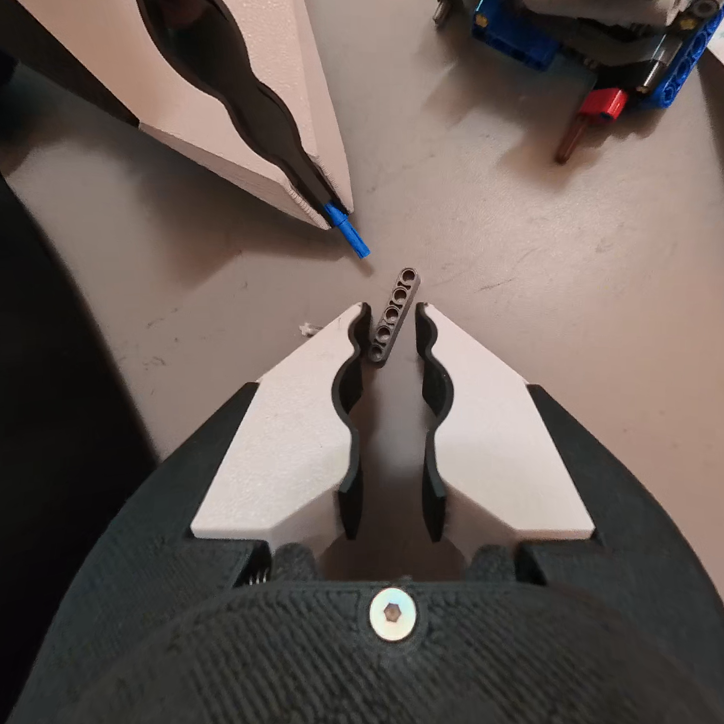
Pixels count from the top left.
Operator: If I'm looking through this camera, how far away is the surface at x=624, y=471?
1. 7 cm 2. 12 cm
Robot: 1.
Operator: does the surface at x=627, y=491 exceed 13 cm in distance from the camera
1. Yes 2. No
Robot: 2.
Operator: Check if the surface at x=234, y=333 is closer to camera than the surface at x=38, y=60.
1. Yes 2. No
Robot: 2.
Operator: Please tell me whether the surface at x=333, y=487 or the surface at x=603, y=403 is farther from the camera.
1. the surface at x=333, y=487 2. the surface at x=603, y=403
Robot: 2.
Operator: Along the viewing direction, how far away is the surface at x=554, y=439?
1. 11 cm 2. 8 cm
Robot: 2.
